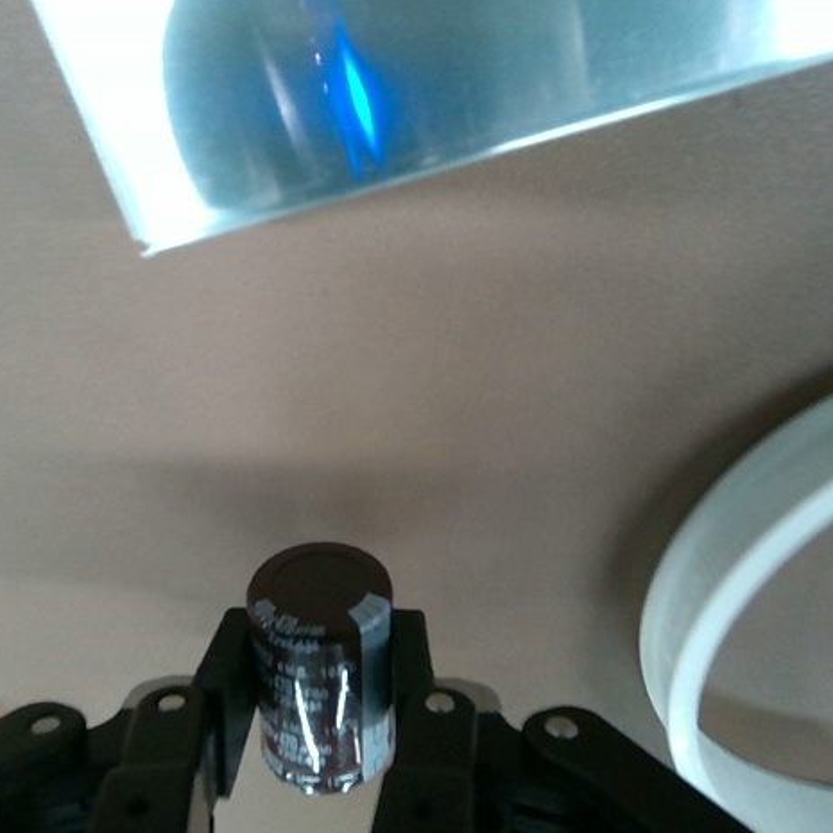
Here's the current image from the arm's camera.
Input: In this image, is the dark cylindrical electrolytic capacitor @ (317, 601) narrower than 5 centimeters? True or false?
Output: true
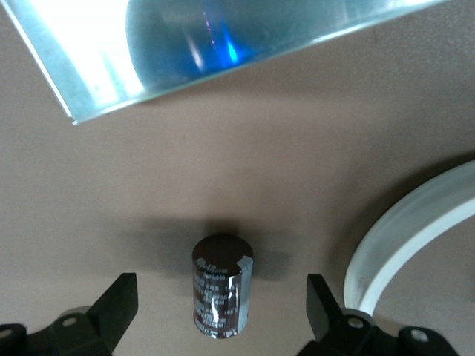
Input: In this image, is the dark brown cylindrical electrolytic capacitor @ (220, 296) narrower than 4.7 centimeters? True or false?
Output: true
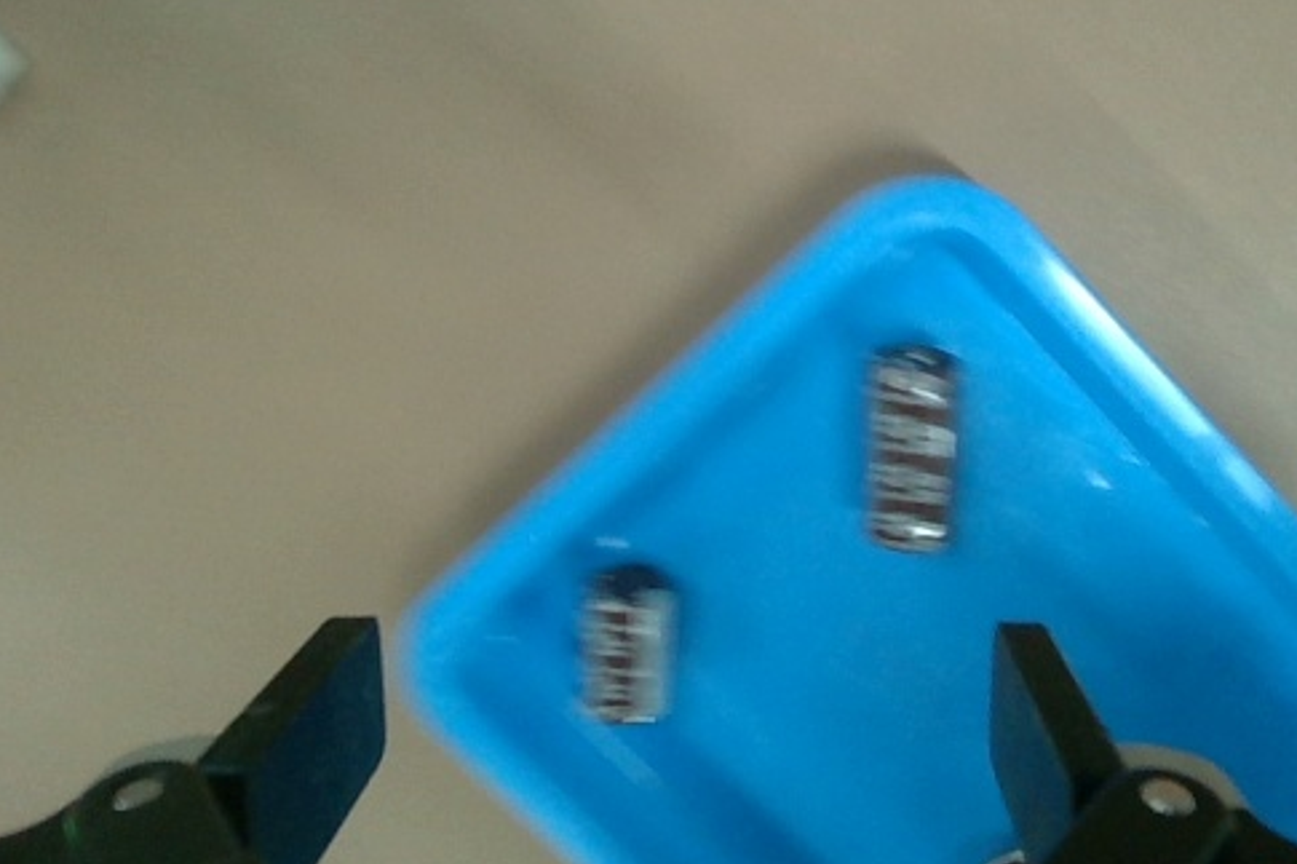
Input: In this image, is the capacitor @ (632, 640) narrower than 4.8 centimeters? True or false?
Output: true
